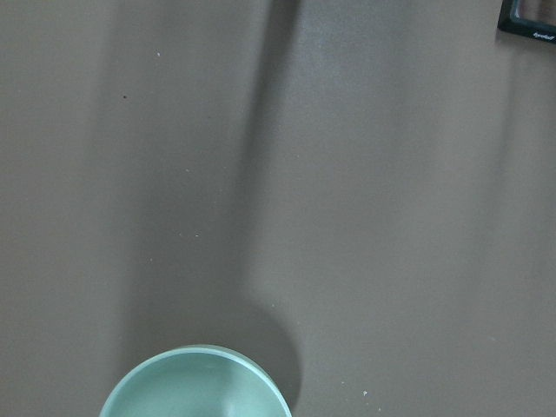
distance camera the spot at pixel (482, 328)
=> 318 mm.
What's the camera depth reading for the spot at pixel (124, 109)?
=> Around 322 mm.
How much distance separates the camera from the spot at pixel (129, 16)?
=> Somewhere near 323 mm.
The spot at pixel (195, 281) — depth?
=> The spot at pixel (195, 281) sits about 320 mm away.
